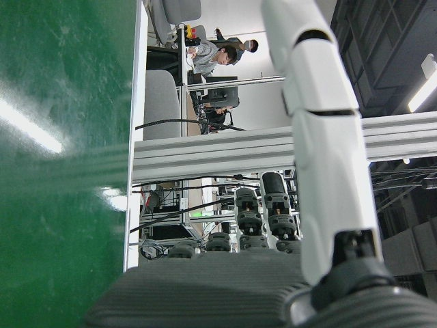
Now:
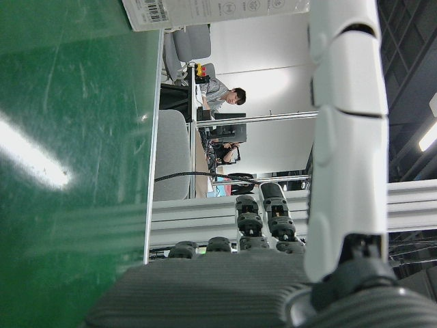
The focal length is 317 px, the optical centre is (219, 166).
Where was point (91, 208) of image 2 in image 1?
[77, 113]
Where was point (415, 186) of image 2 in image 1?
[377, 122]
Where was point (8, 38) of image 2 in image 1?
out of view
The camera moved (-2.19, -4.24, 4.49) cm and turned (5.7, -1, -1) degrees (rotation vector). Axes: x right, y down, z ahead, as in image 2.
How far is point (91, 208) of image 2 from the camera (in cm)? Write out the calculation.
Match in image 1: (77, 113)
Lens distortion: small
With the camera's turn undone = (77, 113) rotated by (-5.7, 1, 1) degrees = (86, 143)
Disparity in y = 143 - 208 = -65 px
Pixels from centre = 143 - 166 = -23 px
Depth = (focal length * move down - pixels from centre * move ahead) / disparity = (317 * (-4.24) - (-23) * 4.49) / (-65) = (-1344.08 - (-103.27)) / (-65) = -1240.81 / (-65) = 19.1 cm
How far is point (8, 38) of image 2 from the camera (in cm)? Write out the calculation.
Match in image 1: out of view, so can't triangulate
Depth by eye: about 12.4 cm
